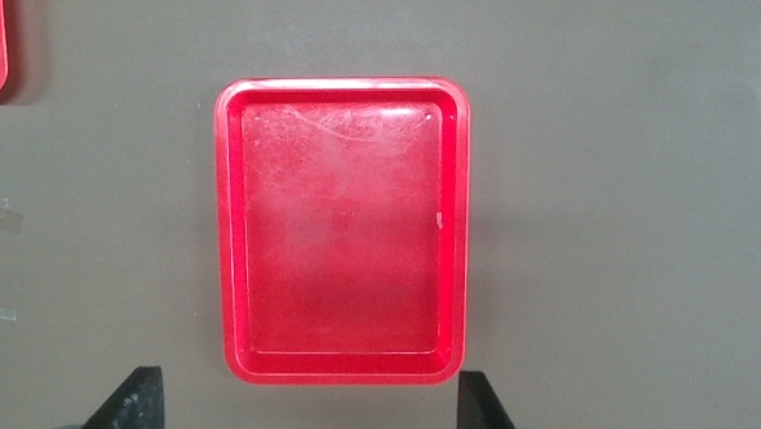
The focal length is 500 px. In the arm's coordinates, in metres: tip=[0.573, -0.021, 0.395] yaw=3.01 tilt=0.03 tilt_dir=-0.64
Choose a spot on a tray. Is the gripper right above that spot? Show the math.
Tray: at (343, 173)
Spot straight below the gripper: (346, 216)
Offset right in the image ≈ -0.002 m
Offset up in the image ≈ 0.047 m
Image right, in the arm's axes = (cos(yaw), sin(yaw)) = (cos(3.01), sin(3.01)) = (-0.991, 0.131)
Image up, in the arm's axes = (-sin(yaw), cos(yaw)) = (-0.131, -0.991)
Move = offset right × image right + offset up × image up = -0.002 × (-0.991, 0.131) + 0.047 × (-0.131, -0.991) = (-0.004, -0.047) m
New position = tip + move = (0.573, -0.021) + (-0.004, -0.047) = (0.569, -0.068) m
Distance to move = √((-0.004)² + (-0.047)²) = 0.047 m
Lined up (within 0.02 m)? 0.047 ≥ 0.02, so no
